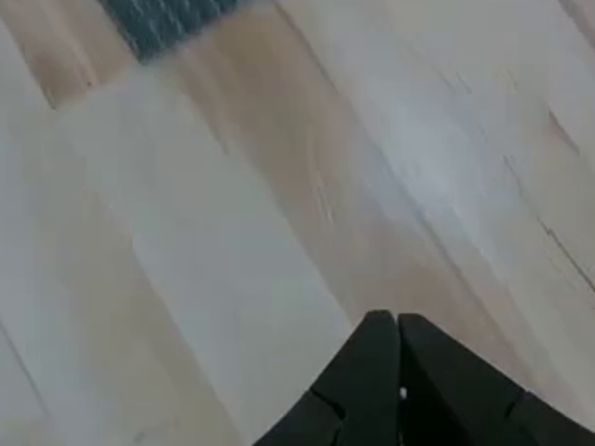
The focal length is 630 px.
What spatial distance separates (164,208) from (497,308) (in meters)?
0.104

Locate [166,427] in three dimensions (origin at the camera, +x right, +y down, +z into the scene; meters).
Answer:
(-0.037, 0.059, 0.180)

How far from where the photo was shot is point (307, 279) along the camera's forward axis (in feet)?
0.609

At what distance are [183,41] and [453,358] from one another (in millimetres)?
153

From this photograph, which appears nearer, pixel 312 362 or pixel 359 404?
pixel 359 404

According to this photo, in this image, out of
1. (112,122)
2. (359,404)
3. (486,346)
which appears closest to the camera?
(359,404)

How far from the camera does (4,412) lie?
0.603 ft

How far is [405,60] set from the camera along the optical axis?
19.7 cm

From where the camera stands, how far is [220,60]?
0.659 ft

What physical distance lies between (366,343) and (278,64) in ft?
0.426

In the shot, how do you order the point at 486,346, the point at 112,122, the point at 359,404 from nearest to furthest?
1. the point at 359,404
2. the point at 486,346
3. the point at 112,122

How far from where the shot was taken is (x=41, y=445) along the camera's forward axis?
0.181m

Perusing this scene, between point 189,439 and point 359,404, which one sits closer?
point 359,404

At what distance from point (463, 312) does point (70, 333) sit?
0.116 meters

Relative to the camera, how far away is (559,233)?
18.4 centimetres

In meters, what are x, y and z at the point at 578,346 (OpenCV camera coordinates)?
(0.082, 0.036, 0.177)

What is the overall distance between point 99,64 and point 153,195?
0.047m

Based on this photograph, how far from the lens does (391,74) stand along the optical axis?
0.645 ft

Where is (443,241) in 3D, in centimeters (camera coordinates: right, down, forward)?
(4.4, 0.6, 18.5)

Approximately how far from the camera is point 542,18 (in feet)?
0.647

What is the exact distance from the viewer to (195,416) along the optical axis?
0.591 ft

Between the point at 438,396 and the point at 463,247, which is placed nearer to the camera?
the point at 438,396

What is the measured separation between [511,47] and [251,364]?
0.128 m
